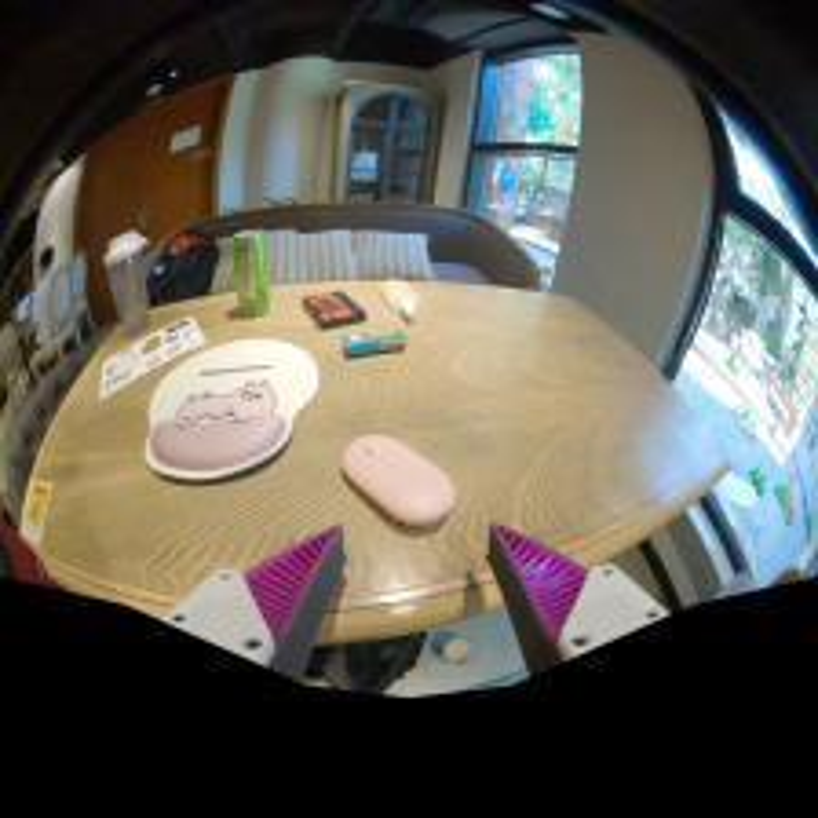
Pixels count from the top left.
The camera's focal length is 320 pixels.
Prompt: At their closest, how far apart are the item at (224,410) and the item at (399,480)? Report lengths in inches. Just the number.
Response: 2.4

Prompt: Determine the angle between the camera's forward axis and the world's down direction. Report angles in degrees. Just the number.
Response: 49

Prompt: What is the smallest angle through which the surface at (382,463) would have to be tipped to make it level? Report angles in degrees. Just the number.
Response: 6

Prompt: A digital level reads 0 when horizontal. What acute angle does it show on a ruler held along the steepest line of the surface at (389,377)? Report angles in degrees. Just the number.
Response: 0

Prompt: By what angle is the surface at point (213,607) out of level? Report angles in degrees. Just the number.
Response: 38

